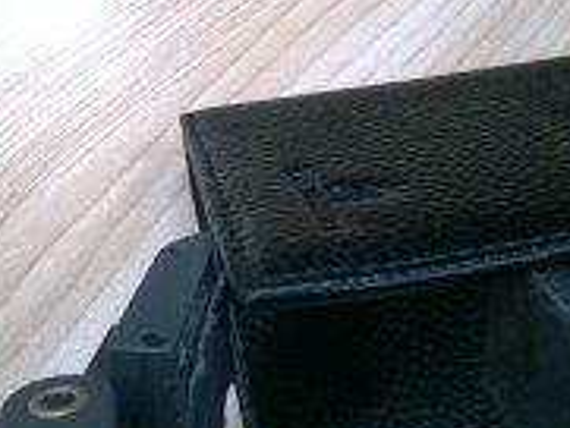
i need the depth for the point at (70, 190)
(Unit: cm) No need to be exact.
16 cm

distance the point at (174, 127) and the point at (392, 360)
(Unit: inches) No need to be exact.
3 in

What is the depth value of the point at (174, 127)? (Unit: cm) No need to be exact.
18 cm

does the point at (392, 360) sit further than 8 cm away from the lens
yep

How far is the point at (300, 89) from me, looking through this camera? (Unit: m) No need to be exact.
0.18 m

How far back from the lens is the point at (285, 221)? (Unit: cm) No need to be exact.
10 cm

